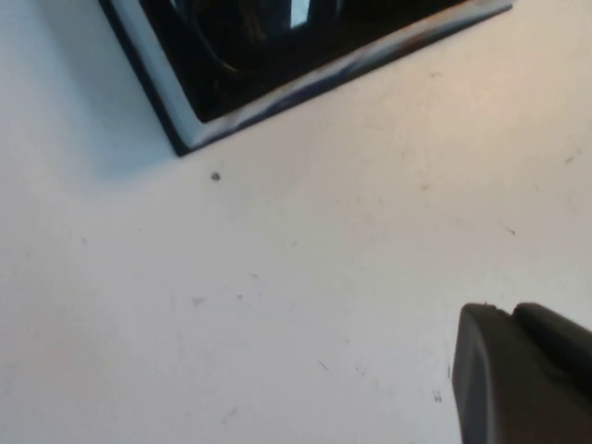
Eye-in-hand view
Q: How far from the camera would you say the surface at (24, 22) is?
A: 20.0 cm
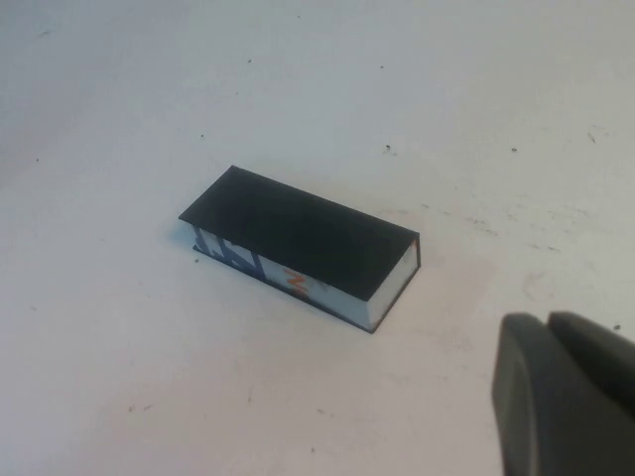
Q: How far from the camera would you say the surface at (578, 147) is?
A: 49.6 cm
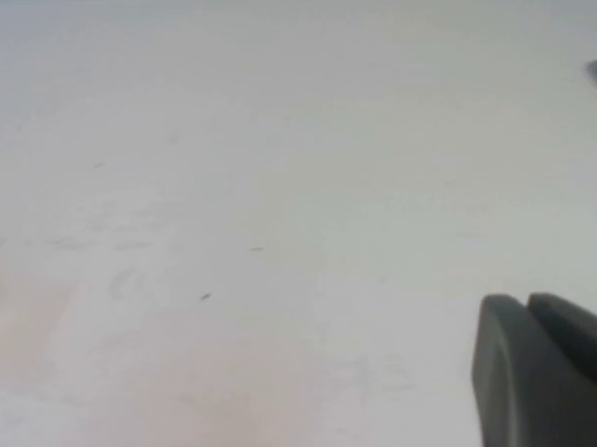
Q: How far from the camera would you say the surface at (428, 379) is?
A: 30.8 cm
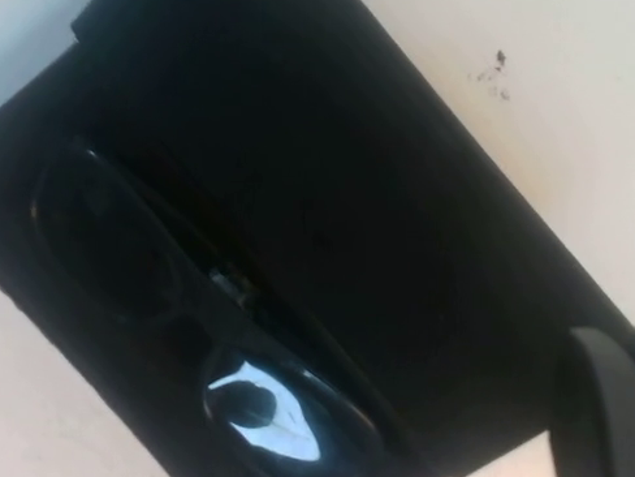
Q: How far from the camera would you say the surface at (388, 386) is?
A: 23.8 cm
